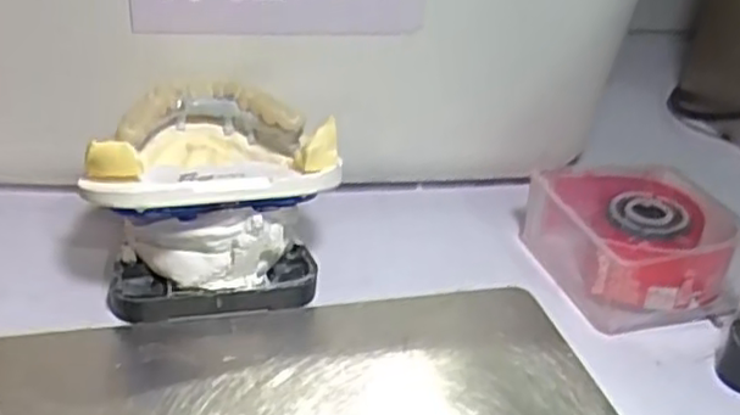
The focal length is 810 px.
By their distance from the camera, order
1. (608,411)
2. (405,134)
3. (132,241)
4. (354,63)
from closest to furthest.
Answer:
1. (608,411)
2. (132,241)
3. (354,63)
4. (405,134)

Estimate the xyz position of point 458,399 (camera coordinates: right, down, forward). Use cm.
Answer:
(2.6, 5.6, 23.6)

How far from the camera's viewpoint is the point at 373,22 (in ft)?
0.930

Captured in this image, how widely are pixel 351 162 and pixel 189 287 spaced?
9.7 centimetres

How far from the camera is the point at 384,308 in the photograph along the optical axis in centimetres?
27.1

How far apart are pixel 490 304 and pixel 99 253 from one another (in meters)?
0.138

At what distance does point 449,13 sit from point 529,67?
43 mm

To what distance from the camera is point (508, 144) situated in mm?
334

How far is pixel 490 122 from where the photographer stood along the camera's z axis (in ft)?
1.071

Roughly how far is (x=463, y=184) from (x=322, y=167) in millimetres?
104

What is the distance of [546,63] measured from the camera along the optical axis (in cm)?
31.2

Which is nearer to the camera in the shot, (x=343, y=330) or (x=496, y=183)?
(x=343, y=330)

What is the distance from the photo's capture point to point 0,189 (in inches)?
12.27

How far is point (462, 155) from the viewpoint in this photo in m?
0.334

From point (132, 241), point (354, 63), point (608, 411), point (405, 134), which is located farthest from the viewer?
point (405, 134)

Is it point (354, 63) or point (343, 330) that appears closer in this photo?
point (343, 330)

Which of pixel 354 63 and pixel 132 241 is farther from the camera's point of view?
pixel 354 63

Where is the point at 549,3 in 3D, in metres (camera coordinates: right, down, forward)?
(0.063, -0.072, 0.293)

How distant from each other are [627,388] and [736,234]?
0.212 feet

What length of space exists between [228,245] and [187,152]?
0.043 meters

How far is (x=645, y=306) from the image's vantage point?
0.272 meters

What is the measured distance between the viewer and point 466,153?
33.4 cm

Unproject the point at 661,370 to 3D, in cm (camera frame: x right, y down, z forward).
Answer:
(8.9, 5.0, 25.5)
